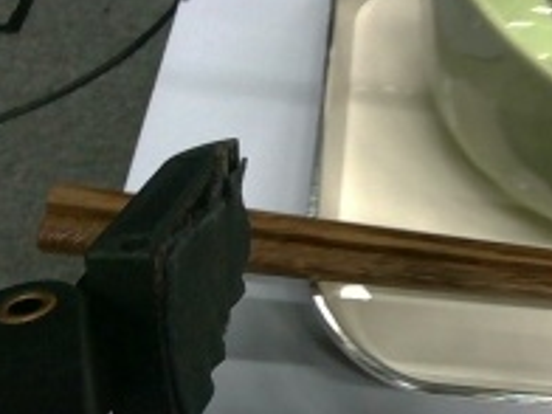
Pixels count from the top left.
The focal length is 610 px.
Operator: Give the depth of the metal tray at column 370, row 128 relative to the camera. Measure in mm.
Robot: The depth of the metal tray at column 370, row 128 is 174 millimeters.
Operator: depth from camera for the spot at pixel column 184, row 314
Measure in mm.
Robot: Looking through the camera, the spot at pixel column 184, row 314 is about 76 millimeters away.
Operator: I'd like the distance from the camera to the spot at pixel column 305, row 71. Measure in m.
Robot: Looking through the camera, the spot at pixel column 305, row 71 is about 0.187 meters away.
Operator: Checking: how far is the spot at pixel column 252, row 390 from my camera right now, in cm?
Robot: The spot at pixel column 252, row 390 appears at a camera distance of 13.9 centimeters.
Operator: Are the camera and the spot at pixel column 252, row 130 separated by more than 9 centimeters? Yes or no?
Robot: yes
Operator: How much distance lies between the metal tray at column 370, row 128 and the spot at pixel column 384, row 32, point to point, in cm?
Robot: A straight line from the metal tray at column 370, row 128 to the spot at pixel column 384, row 32 would be 4.0 centimeters long.
